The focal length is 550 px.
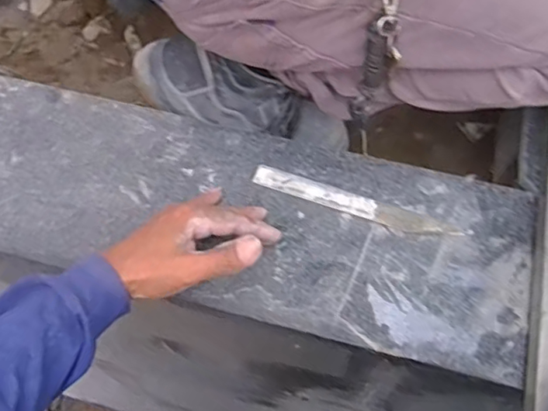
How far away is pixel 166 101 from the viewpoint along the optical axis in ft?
2.131

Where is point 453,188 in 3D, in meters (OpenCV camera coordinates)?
(0.192, -0.019, 0.594)

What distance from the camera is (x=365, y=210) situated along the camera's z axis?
57.7 cm

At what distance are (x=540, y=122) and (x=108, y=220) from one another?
0.488 metres

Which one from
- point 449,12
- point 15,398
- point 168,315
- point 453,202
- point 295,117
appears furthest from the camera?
point 168,315

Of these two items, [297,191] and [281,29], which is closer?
[281,29]

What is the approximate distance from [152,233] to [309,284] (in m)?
0.158

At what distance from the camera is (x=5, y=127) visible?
62.8 cm

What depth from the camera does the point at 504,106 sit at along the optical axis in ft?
1.853

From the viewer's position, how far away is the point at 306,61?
0.541 meters

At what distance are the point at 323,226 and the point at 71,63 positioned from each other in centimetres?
48.2

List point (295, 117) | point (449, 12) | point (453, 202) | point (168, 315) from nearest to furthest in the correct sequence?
1. point (449, 12)
2. point (453, 202)
3. point (295, 117)
4. point (168, 315)

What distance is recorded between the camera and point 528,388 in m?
0.473

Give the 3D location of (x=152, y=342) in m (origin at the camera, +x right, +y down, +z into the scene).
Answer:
(-0.212, 0.239, 0.967)

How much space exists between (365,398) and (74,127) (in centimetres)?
46.1

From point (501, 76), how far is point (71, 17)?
0.646 meters

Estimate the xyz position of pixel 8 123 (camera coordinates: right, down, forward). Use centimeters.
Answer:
(-30.2, -9.3, 63.0)

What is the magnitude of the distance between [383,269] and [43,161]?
380 millimetres

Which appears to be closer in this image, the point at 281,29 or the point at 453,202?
the point at 281,29

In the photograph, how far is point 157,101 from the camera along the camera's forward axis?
651mm

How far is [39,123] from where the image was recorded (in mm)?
631

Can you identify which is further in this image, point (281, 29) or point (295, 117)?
point (295, 117)

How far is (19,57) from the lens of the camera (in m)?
0.802
